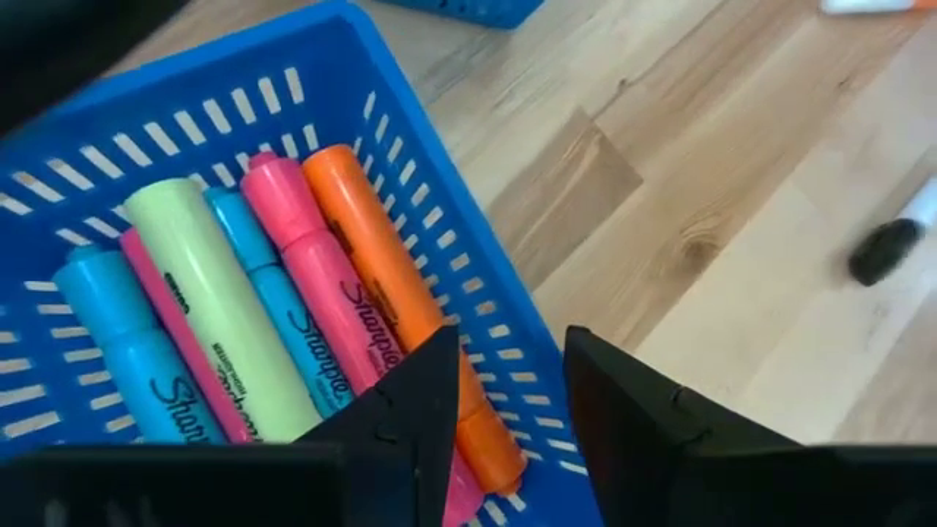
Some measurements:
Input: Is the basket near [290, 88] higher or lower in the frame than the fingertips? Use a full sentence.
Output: The basket near [290, 88] is higher in the frame.
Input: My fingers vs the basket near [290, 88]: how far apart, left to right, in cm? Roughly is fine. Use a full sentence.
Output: The side-to-side move that centers the gripper on the basket near [290, 88] is 6 cm to the left.
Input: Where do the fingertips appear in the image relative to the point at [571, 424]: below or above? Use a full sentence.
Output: The fingertips appear above the point at [571, 424] in the image.
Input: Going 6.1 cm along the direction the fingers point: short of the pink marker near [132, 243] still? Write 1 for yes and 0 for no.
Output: 0
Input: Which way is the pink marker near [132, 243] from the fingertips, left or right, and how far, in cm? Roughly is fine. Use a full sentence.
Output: The off-center distance of the pink marker near [132, 243] from the gripper centerline is 10 cm to the left.
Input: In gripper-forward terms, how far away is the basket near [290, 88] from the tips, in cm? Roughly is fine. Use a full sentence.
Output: Ignoring sideways offset, the basket near [290, 88] is ahead of the fingertips along the tool axis by 4 cm.
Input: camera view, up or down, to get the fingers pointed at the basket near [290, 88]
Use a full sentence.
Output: In image space, the end effector points at the basket near [290, 88] after moving up.
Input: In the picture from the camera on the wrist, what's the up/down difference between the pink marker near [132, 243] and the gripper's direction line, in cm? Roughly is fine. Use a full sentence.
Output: In the gripper's frame, the pink marker near [132, 243] sits relative to its pointing line, up or down, at 2 cm up.
